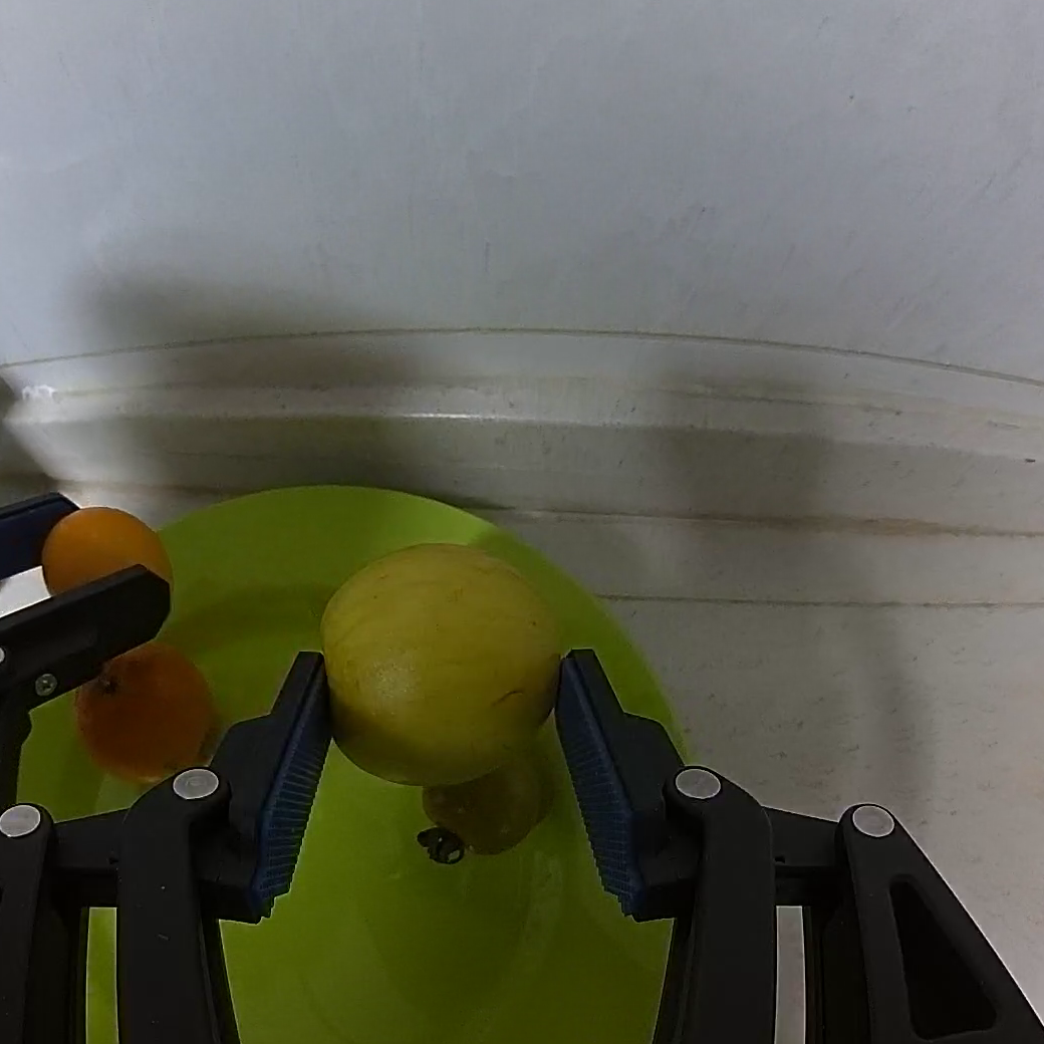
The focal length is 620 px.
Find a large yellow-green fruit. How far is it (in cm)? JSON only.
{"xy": [438, 639], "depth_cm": 10.6}
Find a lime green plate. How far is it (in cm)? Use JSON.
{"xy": [488, 984], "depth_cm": 11.9}
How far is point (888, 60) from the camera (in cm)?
7.6
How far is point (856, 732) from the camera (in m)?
0.14
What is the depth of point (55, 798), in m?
0.15
